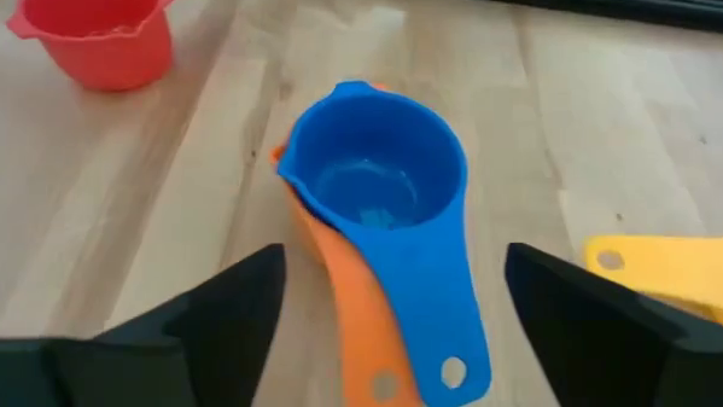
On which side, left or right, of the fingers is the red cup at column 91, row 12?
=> Going by the photo, left.
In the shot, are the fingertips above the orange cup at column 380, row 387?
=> Yes.
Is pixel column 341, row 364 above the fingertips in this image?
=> No.
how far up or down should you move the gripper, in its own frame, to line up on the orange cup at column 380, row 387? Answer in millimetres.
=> You'd move 56 mm down.
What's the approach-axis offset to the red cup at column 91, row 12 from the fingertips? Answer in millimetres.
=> Approx. 178 mm.
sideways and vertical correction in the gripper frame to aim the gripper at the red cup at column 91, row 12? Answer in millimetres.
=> You'd move 182 mm left and 77 mm up.
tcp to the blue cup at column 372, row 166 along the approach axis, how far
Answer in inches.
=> 4.4 in or so.
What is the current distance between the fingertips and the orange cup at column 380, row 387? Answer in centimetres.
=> Approximately 5.7 cm.
